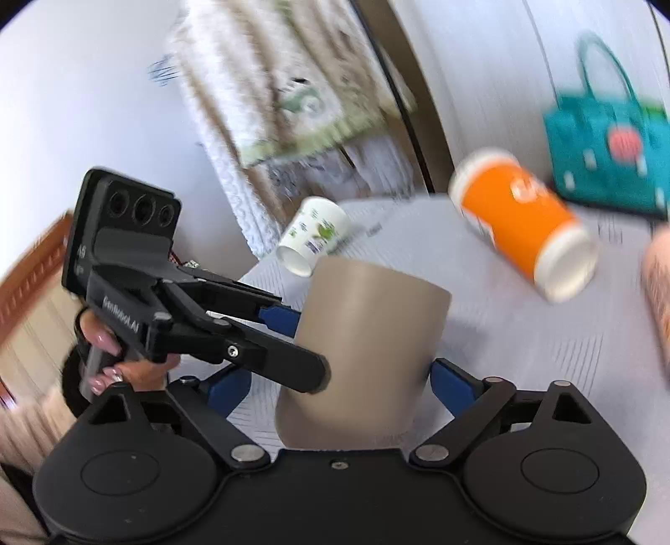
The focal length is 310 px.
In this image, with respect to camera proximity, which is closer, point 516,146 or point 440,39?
point 440,39

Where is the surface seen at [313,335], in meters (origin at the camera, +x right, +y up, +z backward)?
(-0.011, -0.018, -0.131)

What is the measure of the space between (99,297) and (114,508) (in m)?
0.12

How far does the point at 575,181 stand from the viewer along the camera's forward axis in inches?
19.07

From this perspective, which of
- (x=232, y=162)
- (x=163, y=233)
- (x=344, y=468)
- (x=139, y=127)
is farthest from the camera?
(x=139, y=127)

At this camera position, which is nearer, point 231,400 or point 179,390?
point 179,390

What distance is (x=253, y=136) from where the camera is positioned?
1.923 ft

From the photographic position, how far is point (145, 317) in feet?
0.34

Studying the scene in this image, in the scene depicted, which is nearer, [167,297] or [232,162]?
[167,297]

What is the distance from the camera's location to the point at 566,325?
0.577 ft

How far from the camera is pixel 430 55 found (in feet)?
2.03

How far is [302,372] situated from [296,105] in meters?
0.67

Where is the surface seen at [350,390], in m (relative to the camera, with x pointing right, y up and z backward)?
(0.005, -0.041, -0.125)

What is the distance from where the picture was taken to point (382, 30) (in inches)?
26.50

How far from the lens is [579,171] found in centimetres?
45.9

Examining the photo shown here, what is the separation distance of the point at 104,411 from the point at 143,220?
168 mm

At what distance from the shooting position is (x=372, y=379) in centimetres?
12.4

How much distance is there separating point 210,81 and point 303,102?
232 millimetres

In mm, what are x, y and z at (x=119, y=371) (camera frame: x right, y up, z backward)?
(-151, -55, -171)

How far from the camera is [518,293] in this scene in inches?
8.52

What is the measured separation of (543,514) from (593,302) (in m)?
0.22

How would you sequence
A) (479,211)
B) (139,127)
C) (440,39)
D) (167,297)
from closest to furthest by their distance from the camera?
(167,297) < (479,211) < (440,39) < (139,127)

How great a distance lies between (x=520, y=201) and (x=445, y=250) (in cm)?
10.4
